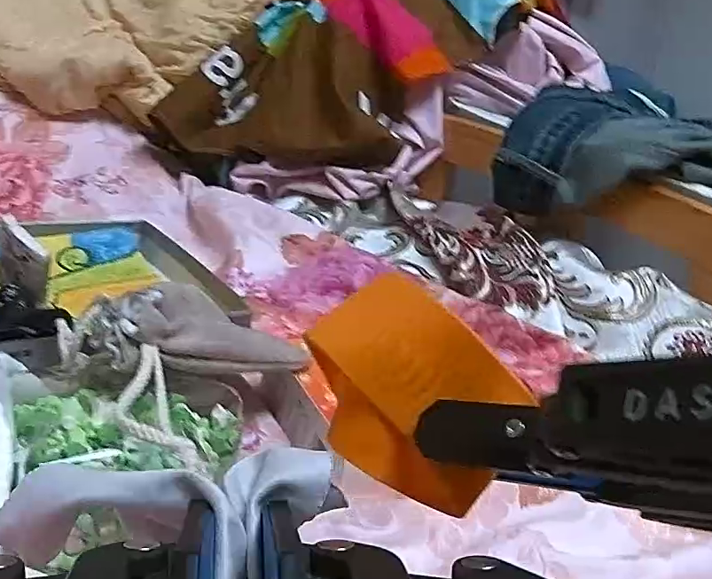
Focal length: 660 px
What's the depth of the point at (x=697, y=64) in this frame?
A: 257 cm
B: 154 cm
A
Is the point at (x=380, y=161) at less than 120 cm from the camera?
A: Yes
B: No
A
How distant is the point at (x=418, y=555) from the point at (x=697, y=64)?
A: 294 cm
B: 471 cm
A
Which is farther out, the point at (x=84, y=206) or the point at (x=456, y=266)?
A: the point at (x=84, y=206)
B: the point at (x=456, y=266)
A
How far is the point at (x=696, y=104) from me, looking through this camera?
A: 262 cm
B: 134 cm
A
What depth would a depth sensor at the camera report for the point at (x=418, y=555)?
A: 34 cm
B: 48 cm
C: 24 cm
A
